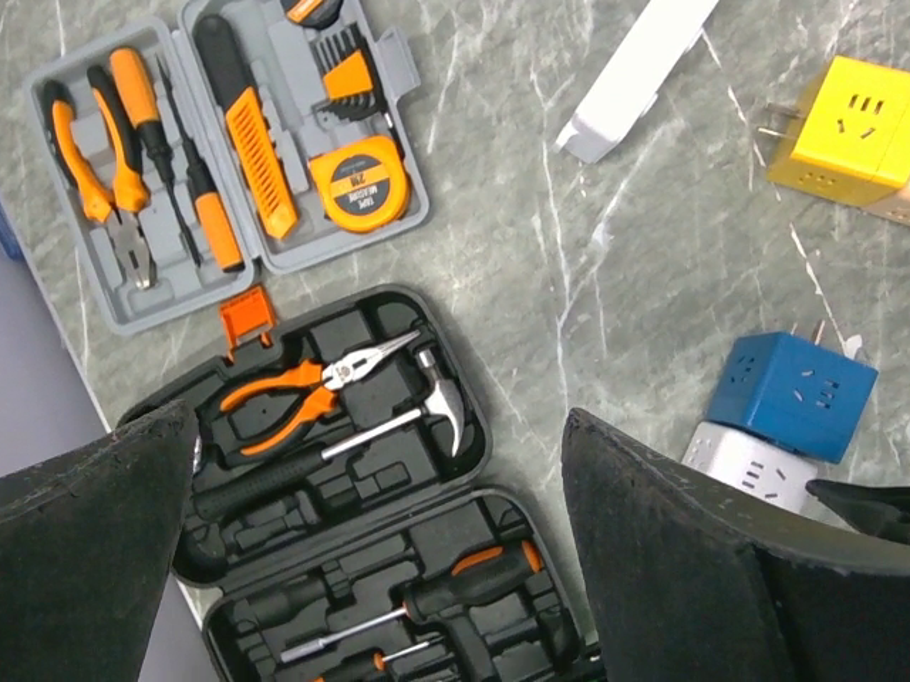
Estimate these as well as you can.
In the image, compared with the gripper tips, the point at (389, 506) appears lower.
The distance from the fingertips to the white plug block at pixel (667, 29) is 11.7 inches.
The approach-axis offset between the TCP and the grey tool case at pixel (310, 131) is 11.7 inches.
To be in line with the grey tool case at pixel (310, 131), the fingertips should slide 2.4 inches left.
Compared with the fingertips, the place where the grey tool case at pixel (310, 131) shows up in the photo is higher.
